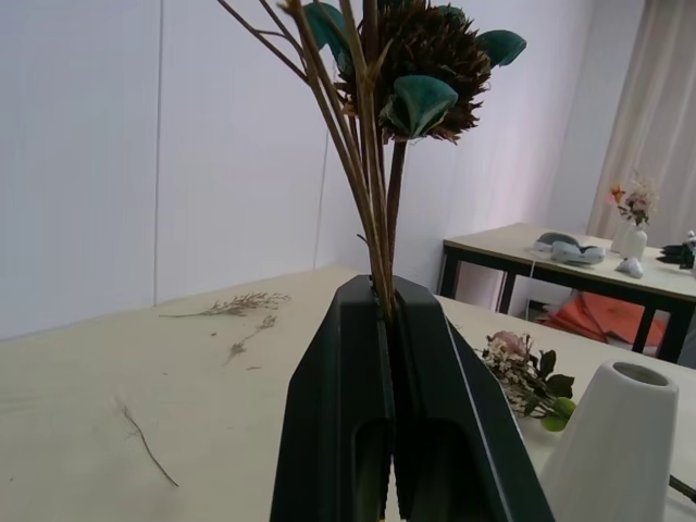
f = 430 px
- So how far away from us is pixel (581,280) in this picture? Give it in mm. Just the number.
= 1280
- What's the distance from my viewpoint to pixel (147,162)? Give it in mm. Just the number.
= 599
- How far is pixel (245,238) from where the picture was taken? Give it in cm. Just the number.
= 79.0
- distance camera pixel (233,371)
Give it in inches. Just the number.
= 19.4
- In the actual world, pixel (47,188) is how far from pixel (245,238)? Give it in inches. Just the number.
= 13.1
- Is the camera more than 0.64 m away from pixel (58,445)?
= No.
